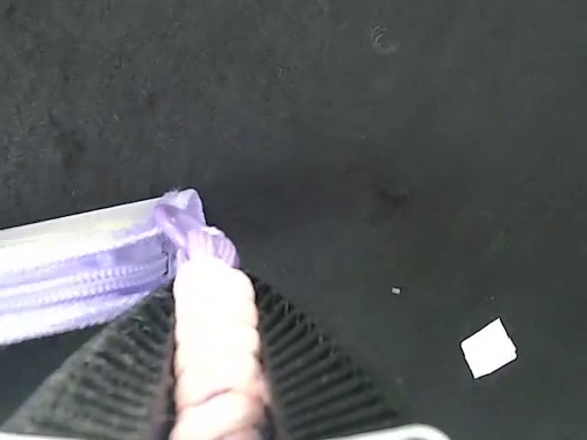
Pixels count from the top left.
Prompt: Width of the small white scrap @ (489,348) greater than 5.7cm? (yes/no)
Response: No.

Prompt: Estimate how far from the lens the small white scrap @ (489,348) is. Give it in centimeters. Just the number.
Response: 26.3

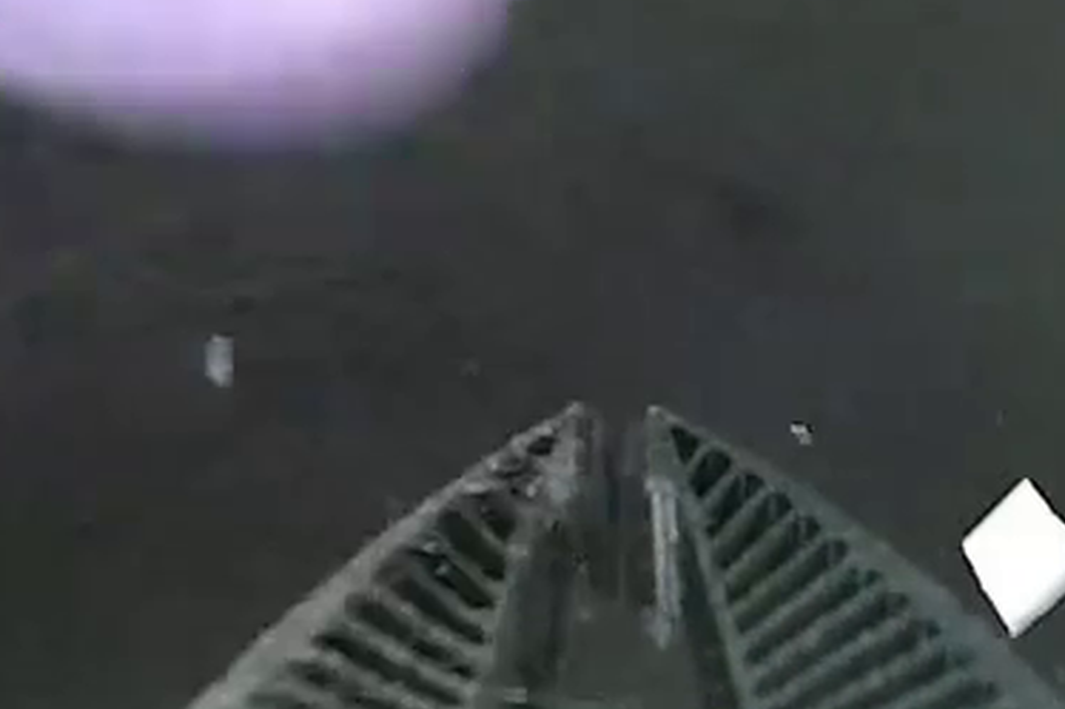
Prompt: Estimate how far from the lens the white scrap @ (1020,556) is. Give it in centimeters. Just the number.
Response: 28.5

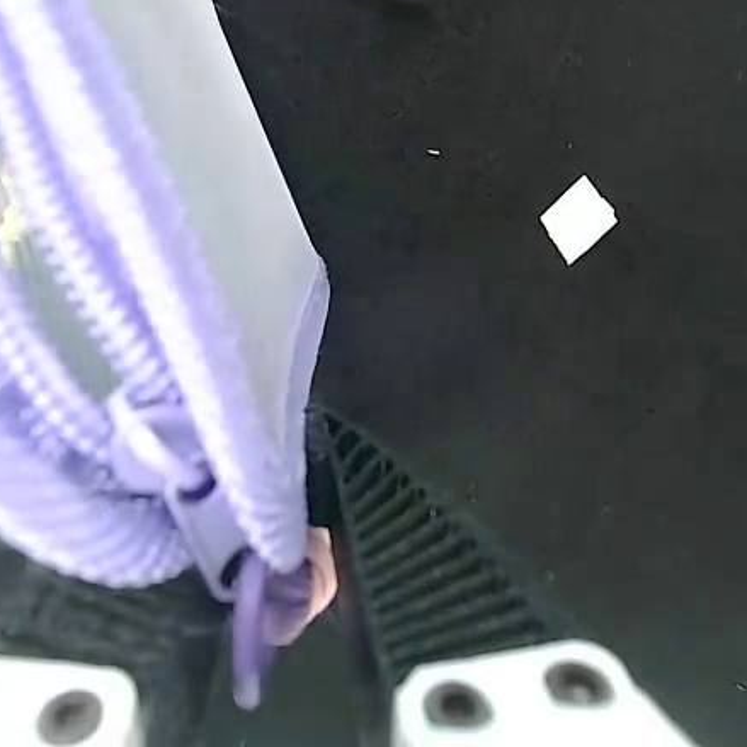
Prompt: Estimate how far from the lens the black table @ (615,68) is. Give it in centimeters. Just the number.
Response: 27.2

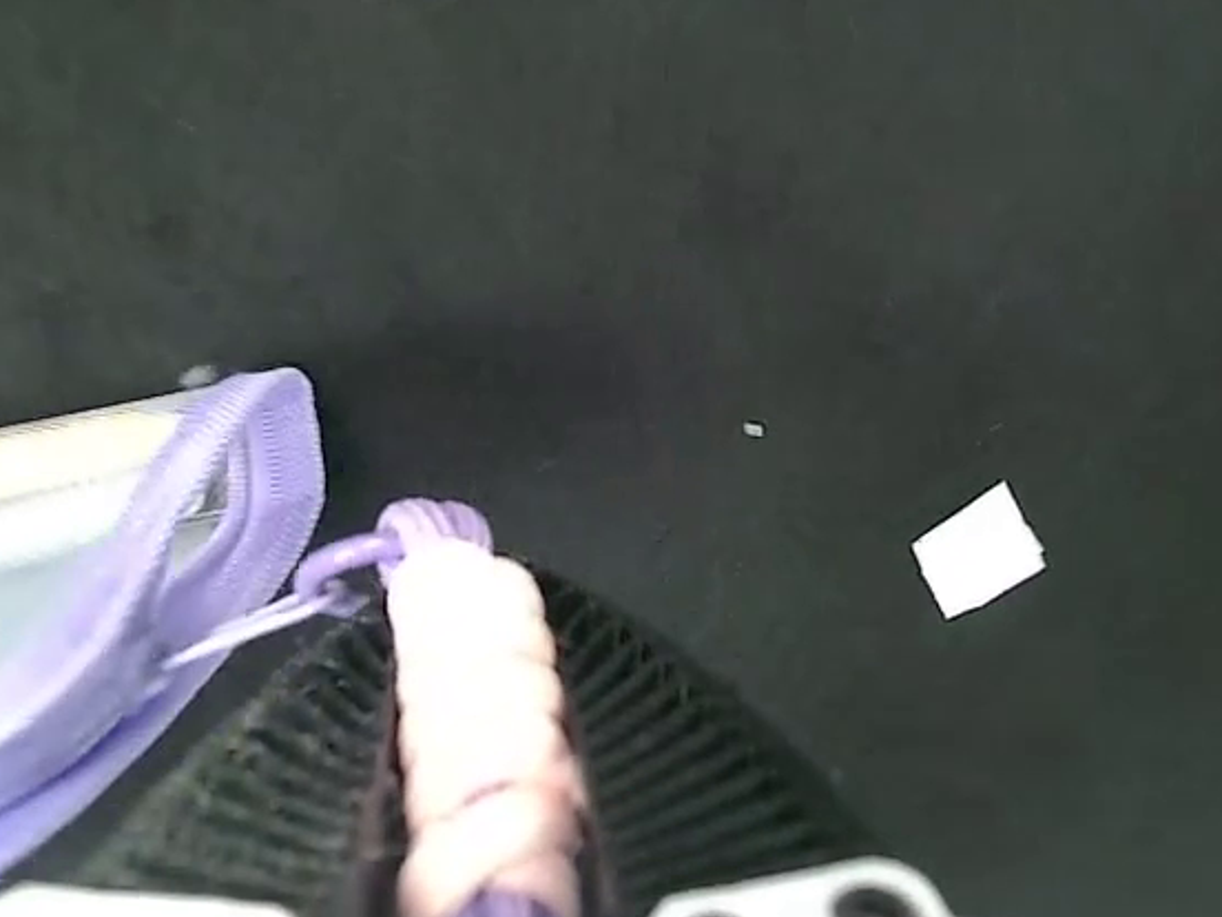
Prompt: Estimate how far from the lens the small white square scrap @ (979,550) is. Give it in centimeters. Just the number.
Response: 22.4

